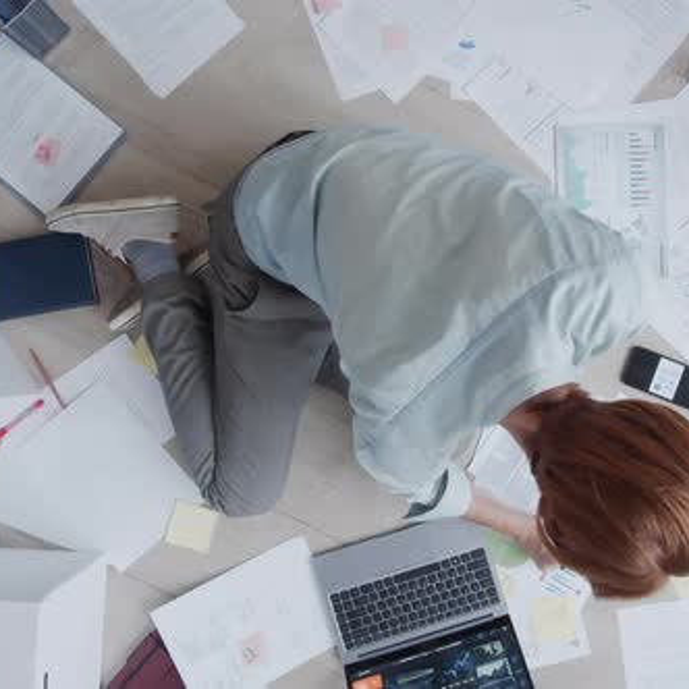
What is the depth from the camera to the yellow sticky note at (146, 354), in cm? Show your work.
Edge pixels: (138, 334), (154, 373)
Real span parallel to the image plane: about 6.8 cm
Span in the image = sqrt((154 - 138)^2 + (373 - 334)^2) = 42 px
Focal length: about 760 px
Depth = focal length * real span / span in the image = 760 * 6.8 / 42 = 123.0 cm
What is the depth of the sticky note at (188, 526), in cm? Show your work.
Edge pixels: (169, 519), (215, 533)
Real span parallel to the image plane: about 7.7 cm
Span in the image = sqrt((215 - 169)^2 + (533 - 519)^2) = 48 px
Depth = focal length * real span / span in the image = 760 * 7.7 / 48 = 121.9 cm
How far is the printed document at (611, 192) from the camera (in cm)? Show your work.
Edge pixels: (657, 114), (657, 274)
Real span parallel to the image plane: about 27.2 cm
Span in the image = 274 - 114 = 160 px
Depth = focal length * real span / span in the image = 760 * 27.2 / 160 = 129.2 cm
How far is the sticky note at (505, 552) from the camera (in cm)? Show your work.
Edge pixels: (486, 540), (529, 558)
Real span parallel to the image plane: about 7.5 cm
Span in the image = sqrt((529 - 486)^2 + (558 - 540)^2) = 47 px
Depth = focal length * real span / span in the image = 760 * 7.5 / 47 = 121.3 cm
